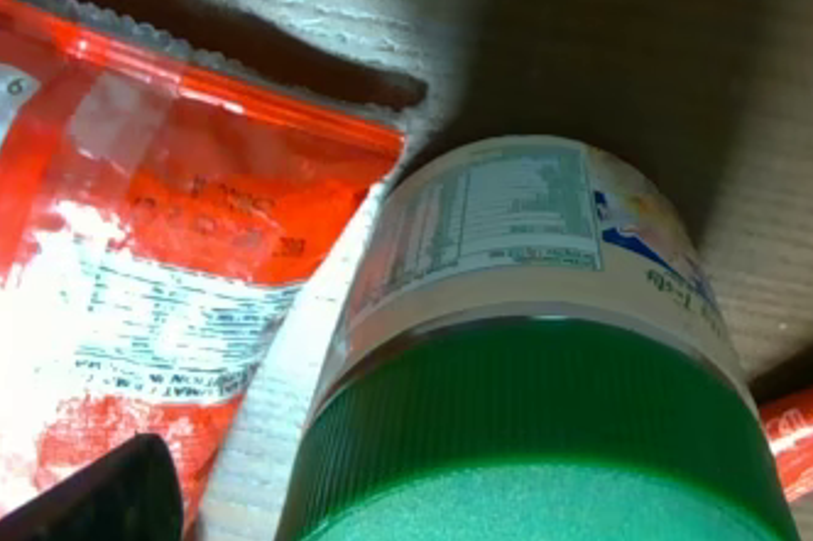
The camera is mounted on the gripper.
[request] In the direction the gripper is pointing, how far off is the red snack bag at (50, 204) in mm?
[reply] 39
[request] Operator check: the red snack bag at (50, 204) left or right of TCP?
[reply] left
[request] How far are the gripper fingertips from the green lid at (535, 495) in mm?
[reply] 17
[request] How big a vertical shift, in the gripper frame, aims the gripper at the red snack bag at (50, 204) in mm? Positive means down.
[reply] -19
